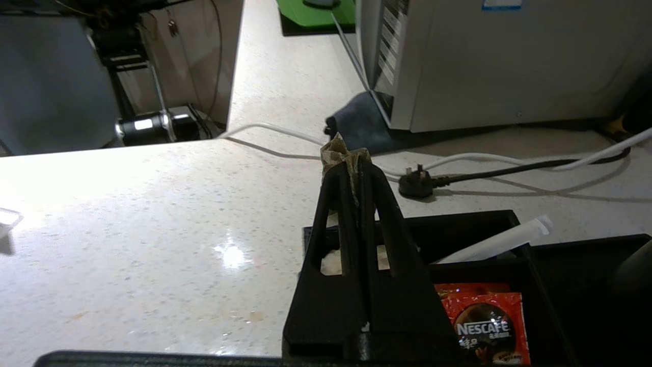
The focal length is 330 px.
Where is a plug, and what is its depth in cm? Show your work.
Position in the image: (415, 182)
Opposite edges: (399, 181), (432, 181)
Apparent size = 432 − 399 = 33 px
Actual size ≈ 3.8 cm
Depth = focal length × actual size / apparent size = 330 × 3.8 / 33 = 38.0 cm
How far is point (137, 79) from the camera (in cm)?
118.8
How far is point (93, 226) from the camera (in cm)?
35.6
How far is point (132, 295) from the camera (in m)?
0.298
